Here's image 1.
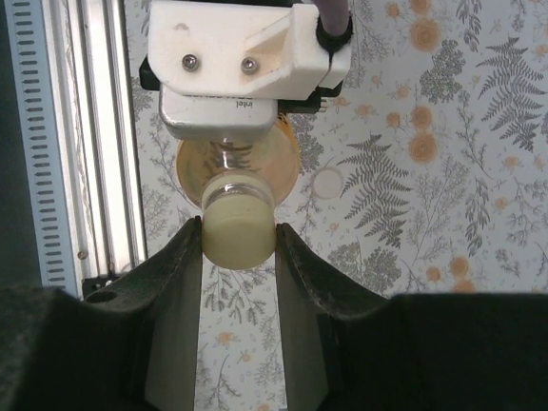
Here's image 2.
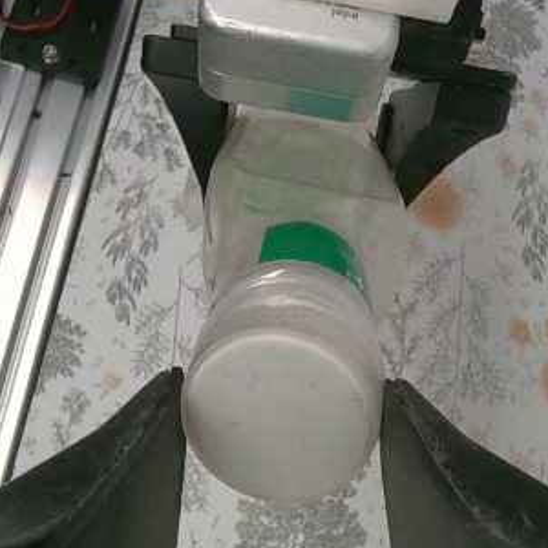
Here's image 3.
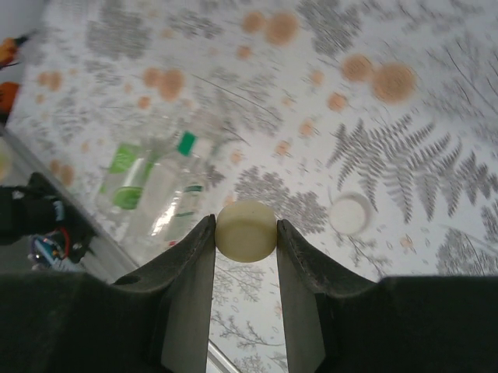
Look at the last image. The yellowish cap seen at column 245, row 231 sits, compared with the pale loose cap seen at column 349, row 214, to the left in the photo.
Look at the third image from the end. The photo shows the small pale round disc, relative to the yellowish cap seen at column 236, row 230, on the right.
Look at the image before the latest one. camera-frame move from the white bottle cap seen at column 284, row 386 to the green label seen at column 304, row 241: 4 mm right, 30 mm up and 39 mm forward
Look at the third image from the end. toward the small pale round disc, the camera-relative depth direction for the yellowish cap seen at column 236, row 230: farther
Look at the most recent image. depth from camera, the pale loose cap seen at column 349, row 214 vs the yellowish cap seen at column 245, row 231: farther
